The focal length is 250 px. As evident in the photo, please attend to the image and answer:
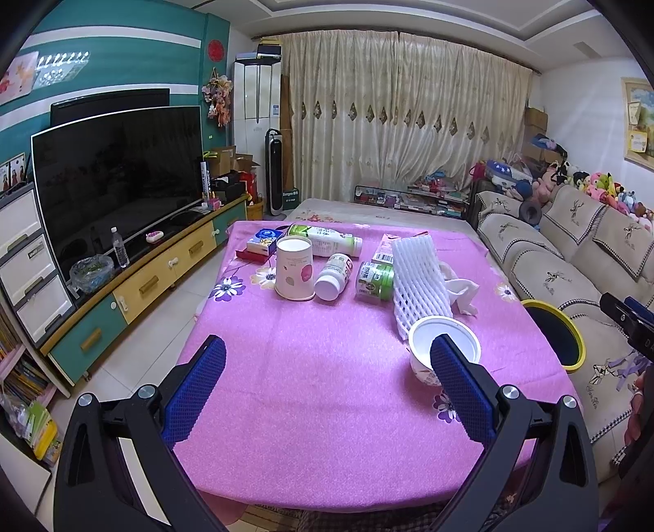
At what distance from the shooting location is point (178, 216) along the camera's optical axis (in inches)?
64.22

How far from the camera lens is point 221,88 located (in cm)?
180.0

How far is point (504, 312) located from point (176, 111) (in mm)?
2139

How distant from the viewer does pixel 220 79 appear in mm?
1761

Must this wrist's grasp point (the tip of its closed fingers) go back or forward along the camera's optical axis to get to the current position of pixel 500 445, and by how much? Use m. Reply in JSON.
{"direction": "back", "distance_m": 0.090}

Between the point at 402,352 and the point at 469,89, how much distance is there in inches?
119.34

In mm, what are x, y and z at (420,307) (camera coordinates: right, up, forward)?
(135, -54, 333)

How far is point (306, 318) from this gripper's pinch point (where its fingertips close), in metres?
0.23

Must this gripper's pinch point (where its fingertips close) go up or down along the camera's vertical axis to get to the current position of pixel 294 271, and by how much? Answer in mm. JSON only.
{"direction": "up", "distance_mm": 32}

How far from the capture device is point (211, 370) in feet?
0.31

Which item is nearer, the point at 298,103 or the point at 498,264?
the point at 498,264

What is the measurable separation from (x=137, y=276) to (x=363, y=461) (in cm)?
144.4

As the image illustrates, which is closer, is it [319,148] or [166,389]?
[166,389]

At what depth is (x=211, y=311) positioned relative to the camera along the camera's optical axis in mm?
353

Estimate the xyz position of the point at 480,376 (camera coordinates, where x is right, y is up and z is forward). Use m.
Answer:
(0.056, -0.038, 0.072)

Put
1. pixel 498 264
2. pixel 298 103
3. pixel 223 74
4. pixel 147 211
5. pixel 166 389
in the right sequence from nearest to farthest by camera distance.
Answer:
1. pixel 166 389
2. pixel 147 211
3. pixel 498 264
4. pixel 223 74
5. pixel 298 103

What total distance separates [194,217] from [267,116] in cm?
139.7

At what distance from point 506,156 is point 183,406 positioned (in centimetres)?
328.4

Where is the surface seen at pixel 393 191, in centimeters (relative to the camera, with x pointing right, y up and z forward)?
(76.4, 86.5, 262.6)

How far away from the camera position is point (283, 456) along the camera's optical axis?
18.9 centimetres

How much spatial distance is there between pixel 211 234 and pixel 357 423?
1.83 metres

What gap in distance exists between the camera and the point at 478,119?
2.04 meters

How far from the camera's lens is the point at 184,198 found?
1.70 m

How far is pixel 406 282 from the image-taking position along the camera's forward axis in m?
0.34

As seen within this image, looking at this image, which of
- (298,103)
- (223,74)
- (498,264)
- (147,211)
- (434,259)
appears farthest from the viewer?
(298,103)

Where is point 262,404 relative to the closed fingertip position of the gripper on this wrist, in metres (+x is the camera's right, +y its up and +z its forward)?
(-0.066, -0.110, 0.105)

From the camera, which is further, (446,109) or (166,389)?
(446,109)
